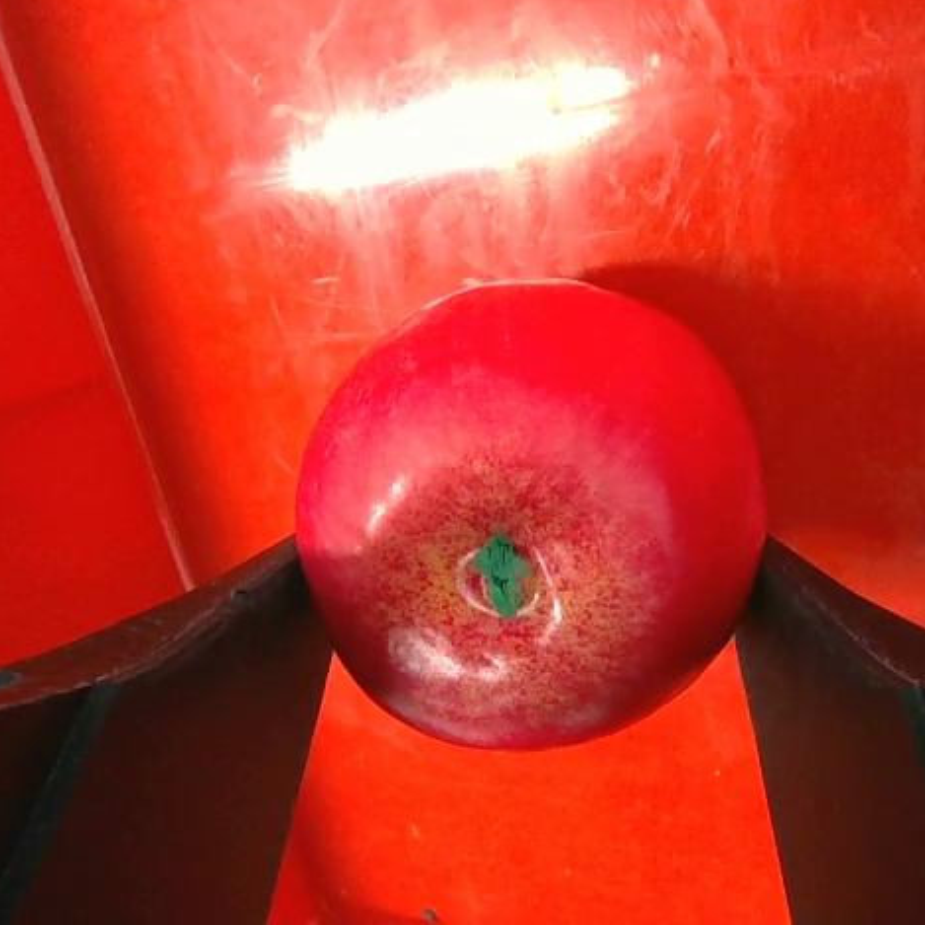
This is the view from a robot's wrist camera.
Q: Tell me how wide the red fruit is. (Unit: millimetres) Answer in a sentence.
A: The span of the red fruit from edge to edge is 71 millimetres.
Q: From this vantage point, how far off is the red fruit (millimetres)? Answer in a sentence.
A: Looking through the camera, the red fruit is about 105 millimetres away.
